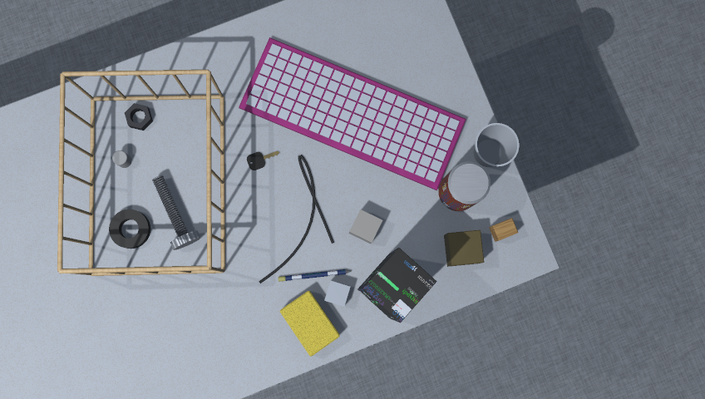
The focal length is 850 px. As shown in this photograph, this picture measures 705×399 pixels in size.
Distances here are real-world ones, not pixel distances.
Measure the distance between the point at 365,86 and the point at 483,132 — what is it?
0.695 feet

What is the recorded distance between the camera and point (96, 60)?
228.7 cm

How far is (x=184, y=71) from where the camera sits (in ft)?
4.121

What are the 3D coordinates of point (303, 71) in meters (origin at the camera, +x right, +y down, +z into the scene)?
(-0.083, -0.215, 1.417)

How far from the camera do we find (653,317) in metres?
2.252

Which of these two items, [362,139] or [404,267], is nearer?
[404,267]

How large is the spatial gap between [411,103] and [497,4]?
1039 mm

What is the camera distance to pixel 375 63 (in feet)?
4.721

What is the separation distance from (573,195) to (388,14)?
103.5 cm

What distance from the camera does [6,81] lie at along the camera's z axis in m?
2.273

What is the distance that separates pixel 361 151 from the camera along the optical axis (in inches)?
55.41

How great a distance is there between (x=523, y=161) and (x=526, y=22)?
1.269ft

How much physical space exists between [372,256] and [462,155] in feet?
0.752

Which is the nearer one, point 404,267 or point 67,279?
point 404,267

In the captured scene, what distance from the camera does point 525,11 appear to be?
2.336 meters

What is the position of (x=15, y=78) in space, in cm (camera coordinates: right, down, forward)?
(-90.5, -32.5, 227.5)

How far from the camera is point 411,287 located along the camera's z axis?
46.88 inches

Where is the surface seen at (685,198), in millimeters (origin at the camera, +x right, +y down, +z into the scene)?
(900, -3, 2291)

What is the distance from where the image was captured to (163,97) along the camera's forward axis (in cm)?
141.4

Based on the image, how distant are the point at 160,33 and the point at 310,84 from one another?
102.7 centimetres
